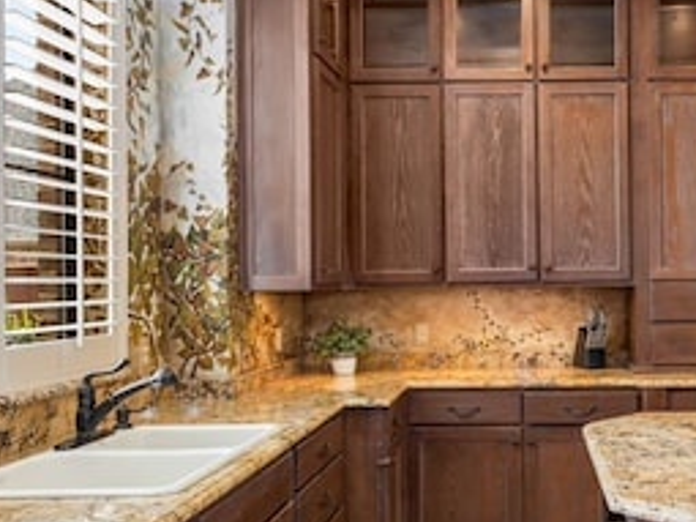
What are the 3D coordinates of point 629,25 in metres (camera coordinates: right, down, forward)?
(1.37, -1.15, 3.81)

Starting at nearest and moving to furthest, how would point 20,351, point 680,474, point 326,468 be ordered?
point 680,474
point 20,351
point 326,468

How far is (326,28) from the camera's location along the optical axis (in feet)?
12.6

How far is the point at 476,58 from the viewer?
13.3ft

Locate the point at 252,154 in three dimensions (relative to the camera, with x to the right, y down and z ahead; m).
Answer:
(-0.36, -0.44, 3.58)

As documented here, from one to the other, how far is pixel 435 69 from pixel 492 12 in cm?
44

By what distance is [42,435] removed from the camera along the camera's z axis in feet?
8.20

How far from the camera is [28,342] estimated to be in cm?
251

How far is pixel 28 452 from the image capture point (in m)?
2.43

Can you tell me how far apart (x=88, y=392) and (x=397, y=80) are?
2235 millimetres

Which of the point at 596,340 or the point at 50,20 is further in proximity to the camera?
the point at 596,340

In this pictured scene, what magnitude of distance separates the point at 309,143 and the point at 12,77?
1335 millimetres

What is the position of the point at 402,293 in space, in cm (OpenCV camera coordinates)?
(31, 17, 438)

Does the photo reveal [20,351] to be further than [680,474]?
Yes

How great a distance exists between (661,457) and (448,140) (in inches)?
95.0

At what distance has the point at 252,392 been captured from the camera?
3.52m

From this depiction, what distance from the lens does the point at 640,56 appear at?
148 inches

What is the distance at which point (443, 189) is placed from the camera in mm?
4007

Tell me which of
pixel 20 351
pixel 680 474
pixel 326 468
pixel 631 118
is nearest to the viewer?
pixel 680 474

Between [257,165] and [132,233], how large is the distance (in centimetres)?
62

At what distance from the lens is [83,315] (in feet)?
9.07

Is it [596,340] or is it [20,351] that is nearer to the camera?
[20,351]

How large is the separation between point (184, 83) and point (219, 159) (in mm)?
330
